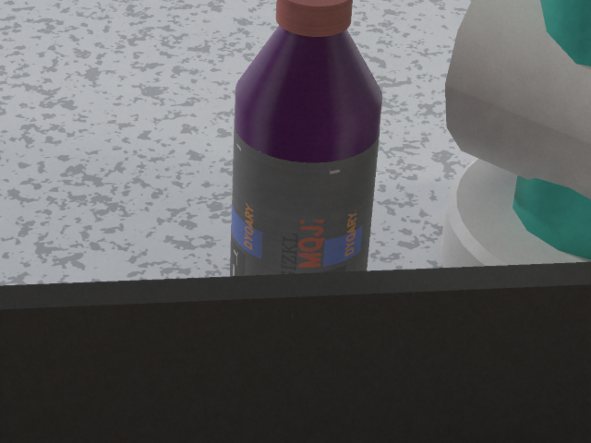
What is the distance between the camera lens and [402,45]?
878mm

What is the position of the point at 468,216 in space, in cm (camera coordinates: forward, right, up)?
(66.7, 7.8, 0.2)

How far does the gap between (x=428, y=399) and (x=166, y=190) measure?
0.34 meters

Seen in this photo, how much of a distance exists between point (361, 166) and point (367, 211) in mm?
28

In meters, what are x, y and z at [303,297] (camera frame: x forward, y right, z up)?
(0.387, 0.002, -0.020)

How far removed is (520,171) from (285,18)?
0.14 meters

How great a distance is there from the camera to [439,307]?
395 millimetres

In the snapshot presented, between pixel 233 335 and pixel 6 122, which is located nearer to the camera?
pixel 233 335

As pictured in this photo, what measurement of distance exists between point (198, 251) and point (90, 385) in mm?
303

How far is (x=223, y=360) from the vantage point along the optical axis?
0.40 m

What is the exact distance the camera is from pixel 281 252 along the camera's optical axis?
2.031 feet

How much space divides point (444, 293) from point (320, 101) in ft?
0.67

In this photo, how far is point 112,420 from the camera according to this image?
1.318ft

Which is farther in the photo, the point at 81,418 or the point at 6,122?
the point at 6,122

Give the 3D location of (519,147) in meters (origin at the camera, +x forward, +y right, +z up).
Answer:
(0.627, 0.094, 0.031)

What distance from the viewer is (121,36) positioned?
0.87 metres

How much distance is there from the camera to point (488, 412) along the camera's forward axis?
1.373 feet

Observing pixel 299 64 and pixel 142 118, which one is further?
pixel 142 118

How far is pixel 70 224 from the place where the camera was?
708mm

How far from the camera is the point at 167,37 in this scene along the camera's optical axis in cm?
87.3

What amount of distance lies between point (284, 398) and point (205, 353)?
1.10 inches

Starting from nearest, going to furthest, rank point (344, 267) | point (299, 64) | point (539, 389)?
point (539, 389) → point (299, 64) → point (344, 267)

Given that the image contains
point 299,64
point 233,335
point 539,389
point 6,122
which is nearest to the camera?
point 233,335
